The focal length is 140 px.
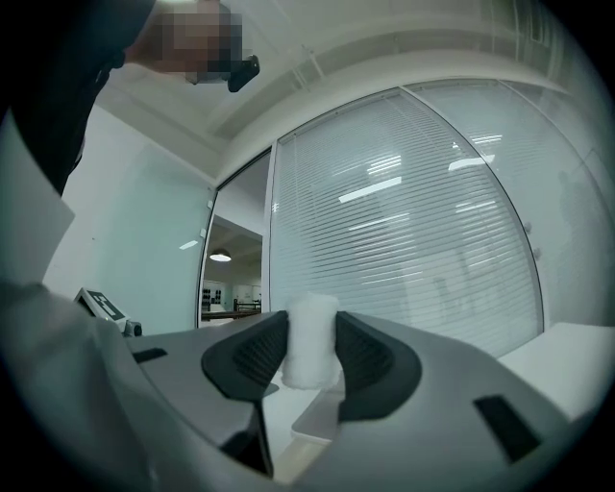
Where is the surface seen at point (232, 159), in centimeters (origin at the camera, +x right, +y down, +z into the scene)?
(-90.8, -95.9, 143.8)

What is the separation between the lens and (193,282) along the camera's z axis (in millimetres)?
1092

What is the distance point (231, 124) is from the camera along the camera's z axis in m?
1.559

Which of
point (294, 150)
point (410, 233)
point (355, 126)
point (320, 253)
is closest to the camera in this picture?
point (410, 233)

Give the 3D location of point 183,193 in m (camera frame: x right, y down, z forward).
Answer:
(-1.295, -0.495, 1.157)

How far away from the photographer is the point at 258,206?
8.551 feet

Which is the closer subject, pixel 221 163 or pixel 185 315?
pixel 185 315

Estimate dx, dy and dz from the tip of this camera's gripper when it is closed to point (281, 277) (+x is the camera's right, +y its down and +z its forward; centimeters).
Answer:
(-12.5, 10.7, 53.5)

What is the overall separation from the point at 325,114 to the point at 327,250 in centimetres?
103.2

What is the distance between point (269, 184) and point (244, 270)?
426.2 cm

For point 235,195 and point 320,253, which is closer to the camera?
point 320,253

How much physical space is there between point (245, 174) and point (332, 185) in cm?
114.6

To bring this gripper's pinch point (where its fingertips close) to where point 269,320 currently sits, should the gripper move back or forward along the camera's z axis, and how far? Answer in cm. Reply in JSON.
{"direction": "back", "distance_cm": 2.0}

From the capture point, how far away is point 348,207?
58.0 cm

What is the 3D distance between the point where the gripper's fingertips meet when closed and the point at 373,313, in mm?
416

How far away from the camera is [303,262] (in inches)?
23.95

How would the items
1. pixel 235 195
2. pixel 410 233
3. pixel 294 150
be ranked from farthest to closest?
pixel 235 195, pixel 294 150, pixel 410 233

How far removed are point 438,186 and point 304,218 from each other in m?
0.578

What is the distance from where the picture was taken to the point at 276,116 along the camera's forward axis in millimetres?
1273

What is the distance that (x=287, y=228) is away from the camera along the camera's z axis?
71.2 centimetres

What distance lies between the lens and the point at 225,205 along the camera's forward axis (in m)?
2.019

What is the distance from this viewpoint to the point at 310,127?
0.945m

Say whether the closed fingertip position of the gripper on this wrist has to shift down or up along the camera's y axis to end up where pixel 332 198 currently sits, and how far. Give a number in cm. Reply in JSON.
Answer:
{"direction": "up", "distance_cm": 25.1}

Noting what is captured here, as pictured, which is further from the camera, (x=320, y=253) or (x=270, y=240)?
(x=270, y=240)

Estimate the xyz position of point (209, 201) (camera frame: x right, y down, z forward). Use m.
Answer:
(-1.130, -0.457, 1.399)

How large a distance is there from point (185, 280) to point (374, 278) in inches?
57.60

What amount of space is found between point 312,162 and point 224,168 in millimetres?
1316
